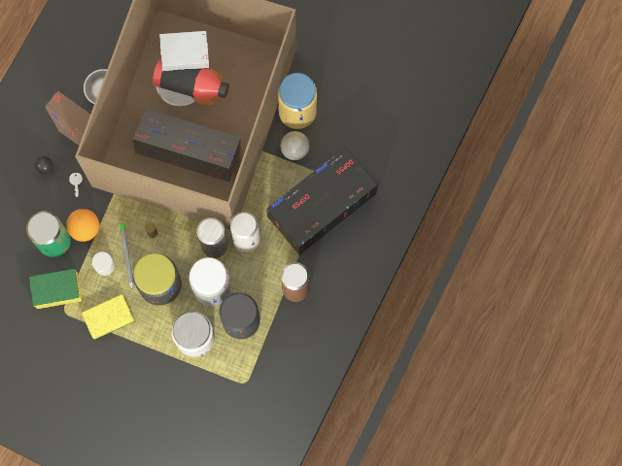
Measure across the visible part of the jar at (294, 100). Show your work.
Real span ≈ 7.3 cm
Endpoints: (278, 100), (316, 100)
Span in pixels = 316 - 278 = 38 px
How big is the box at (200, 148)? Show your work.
Real span ≈ 20.7 cm
Endpoints: (136, 129), (236, 160)
Span in pixels = √((236 - 136)² + (160 - 129)²) = 105 px
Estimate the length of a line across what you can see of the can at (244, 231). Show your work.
Real span ≈ 5.0 cm
Endpoints: (232, 233), (258, 230)
Span in pixels = √((258 - 232)² + (233 - 230)²) = 26 px
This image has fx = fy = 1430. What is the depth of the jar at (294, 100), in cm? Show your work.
Distance = focal length · real span / span in pixels = 1430 · 7.3 / 38 = 274.7 cm
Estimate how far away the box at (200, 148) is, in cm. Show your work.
Distance = focal length · real span / span in pixels = 1430 · 20.7 / 105 = 281.9 cm
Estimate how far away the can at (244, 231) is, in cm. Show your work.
Distance = focal length · real span / span in pixels = 1430 · 5.0 / 26 = 275.0 cm
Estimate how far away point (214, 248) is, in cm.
273.0
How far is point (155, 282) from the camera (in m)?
2.697
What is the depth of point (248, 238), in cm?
270.3
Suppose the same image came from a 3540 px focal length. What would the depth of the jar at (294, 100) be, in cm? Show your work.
Distance = focal length · real span / span in pixels = 3540 · 7.3 / 38 = 680.1 cm
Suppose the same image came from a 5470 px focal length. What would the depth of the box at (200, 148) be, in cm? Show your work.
Distance = focal length · real span / span in pixels = 5470 · 20.7 / 105 = 1078.4 cm
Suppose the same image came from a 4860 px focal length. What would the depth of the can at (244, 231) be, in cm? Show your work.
Distance = focal length · real span / span in pixels = 4860 · 5.0 / 26 = 934.6 cm
